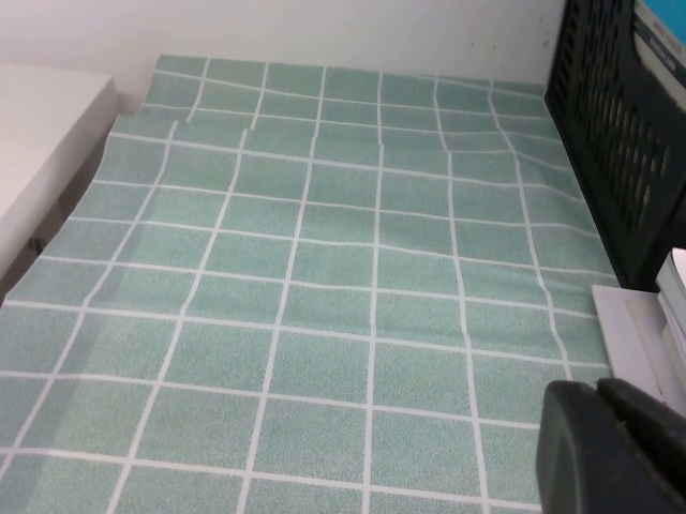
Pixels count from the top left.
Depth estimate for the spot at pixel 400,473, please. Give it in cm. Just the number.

29.0

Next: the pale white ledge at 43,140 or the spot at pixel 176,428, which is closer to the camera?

spot at pixel 176,428

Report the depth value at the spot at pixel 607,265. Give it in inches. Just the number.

16.7

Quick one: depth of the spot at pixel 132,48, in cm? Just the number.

61.5

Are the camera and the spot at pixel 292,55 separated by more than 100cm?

no

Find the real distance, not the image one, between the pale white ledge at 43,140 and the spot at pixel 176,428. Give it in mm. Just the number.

305

